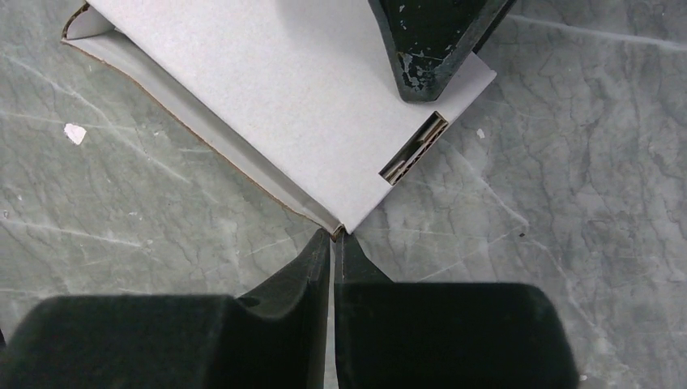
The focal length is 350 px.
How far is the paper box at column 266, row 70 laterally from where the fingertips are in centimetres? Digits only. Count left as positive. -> 2.4
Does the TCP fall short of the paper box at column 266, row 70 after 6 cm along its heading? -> no
